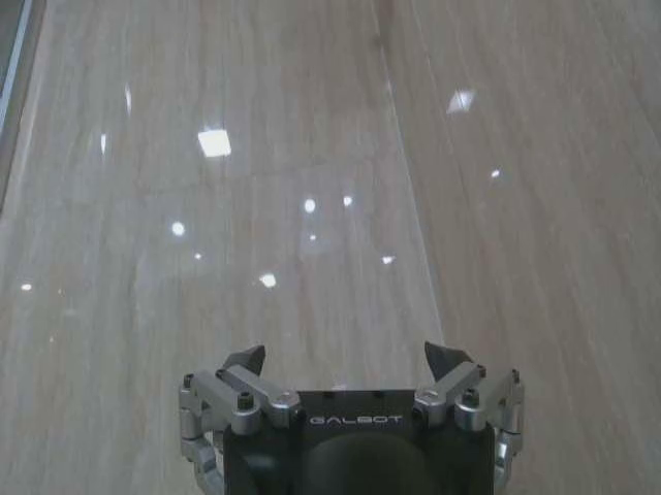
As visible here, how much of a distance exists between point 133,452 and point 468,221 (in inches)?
26.82

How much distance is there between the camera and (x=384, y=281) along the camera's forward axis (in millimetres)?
711

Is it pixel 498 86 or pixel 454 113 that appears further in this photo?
pixel 454 113

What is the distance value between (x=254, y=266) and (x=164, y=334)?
8.64 inches

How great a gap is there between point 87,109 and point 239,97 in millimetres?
425

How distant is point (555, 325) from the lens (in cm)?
35.3

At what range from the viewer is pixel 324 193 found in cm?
81.4

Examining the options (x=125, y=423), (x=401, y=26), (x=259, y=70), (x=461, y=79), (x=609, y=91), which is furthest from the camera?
(x=259, y=70)

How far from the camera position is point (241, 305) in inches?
28.61

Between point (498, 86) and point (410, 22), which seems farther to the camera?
point (410, 22)

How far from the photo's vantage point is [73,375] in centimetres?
69.0

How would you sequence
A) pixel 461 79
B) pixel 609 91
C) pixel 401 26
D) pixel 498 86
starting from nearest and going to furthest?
1. pixel 609 91
2. pixel 498 86
3. pixel 461 79
4. pixel 401 26

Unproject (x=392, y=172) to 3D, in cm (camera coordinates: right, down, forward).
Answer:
(14.2, -14.3, 81.1)

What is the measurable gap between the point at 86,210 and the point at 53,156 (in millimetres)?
173

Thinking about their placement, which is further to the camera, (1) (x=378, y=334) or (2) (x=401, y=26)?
(2) (x=401, y=26)

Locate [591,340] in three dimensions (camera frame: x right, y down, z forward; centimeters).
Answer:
(23.8, 6.3, 30.6)

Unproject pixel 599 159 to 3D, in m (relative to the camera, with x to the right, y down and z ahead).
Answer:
(0.220, -0.057, 0.274)

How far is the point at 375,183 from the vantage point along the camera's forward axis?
80.8 cm

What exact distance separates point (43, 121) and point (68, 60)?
162 mm

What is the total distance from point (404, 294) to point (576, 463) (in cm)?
37.9

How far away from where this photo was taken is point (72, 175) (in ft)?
2.848

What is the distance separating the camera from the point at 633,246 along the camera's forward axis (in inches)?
9.99

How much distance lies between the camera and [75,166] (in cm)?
87.6
